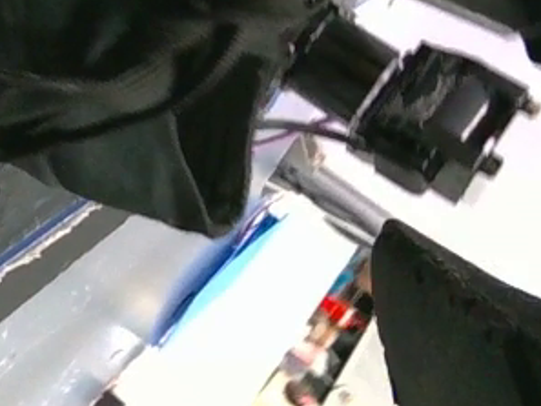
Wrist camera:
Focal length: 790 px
Give me the range from the camera to the spot at column 39, row 399.
Answer: 22 in.
Is the separation between the spot at column 68, row 26 and the camera under 10 in? Write 1 for yes and 0 for no.
Answer: 1
Quick one: depth of the spot at column 59, row 8?
Answer: 6 in.
Could you work out the distance between the spot at column 68, row 26 and the spot at column 159, row 77?
Answer: 1 in.
What's the distance between the spot at column 59, row 8 and the spot at column 117, row 341?
Answer: 22 in.
